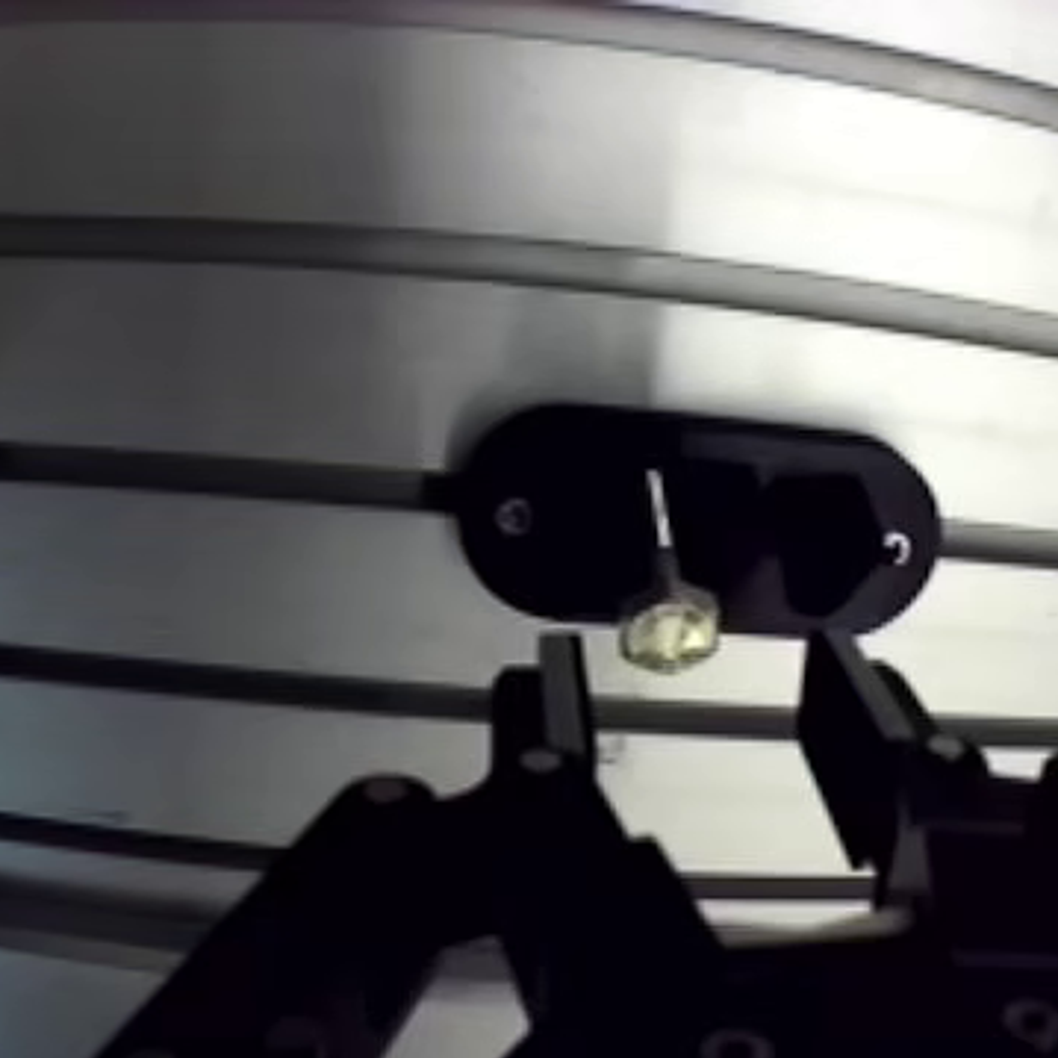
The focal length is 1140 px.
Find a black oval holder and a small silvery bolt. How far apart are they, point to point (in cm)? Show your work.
Black oval holder: at (803, 508), depth ≈ 22.5 cm
Small silvery bolt: at (673, 614), depth ≈ 19.3 cm
Gap in the image plane ≈ 3.8 cm
Depth gap = 22.5 - 19.3 = 3.2 cm
Straight-line distance = √(gap in the image plane² + depth gap²) = √(3.8² + 3.2²) = 5.0 cm
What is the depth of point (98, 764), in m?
0.263
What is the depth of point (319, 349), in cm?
22.6
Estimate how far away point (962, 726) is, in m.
0.266
